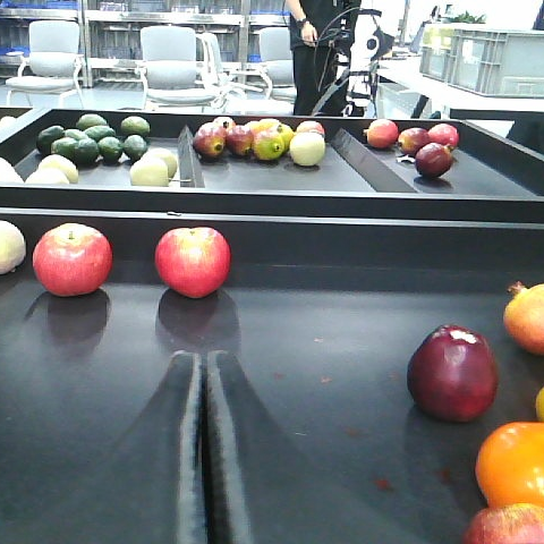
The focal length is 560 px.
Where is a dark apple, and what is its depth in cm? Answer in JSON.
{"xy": [190, 255], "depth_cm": 70.3}
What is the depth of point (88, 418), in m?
0.52
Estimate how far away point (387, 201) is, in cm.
92.2
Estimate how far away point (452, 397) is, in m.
0.50
